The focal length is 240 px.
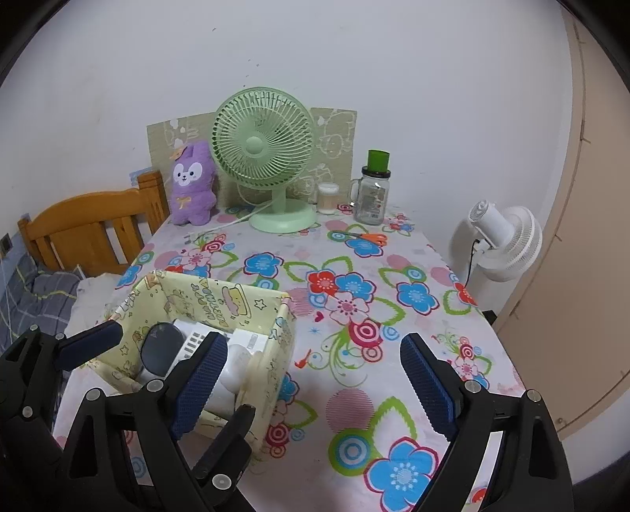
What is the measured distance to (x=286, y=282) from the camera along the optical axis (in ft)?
1.348

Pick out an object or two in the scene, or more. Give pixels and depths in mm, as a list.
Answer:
- box (220, 299): 270 mm

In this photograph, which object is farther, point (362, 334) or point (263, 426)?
point (362, 334)

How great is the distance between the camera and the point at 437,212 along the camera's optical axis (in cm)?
74.5

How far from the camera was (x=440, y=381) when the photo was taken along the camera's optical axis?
0.074 meters

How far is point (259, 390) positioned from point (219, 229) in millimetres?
472

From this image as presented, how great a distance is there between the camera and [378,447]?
0.662 feet

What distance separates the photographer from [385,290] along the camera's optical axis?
402 millimetres

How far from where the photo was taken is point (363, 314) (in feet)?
1.173

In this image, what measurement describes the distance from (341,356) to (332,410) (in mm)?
78

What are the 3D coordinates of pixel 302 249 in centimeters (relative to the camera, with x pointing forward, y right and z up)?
(49.5, -2.1, 4.1)

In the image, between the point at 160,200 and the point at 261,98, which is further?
the point at 160,200

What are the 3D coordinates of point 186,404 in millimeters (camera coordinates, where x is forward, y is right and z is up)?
(67, -44, -47)

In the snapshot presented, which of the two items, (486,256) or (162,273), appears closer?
(162,273)

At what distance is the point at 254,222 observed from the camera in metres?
0.568

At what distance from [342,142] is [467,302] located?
50.4cm

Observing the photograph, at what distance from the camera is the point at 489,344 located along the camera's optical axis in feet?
0.991

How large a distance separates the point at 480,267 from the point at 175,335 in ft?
2.844
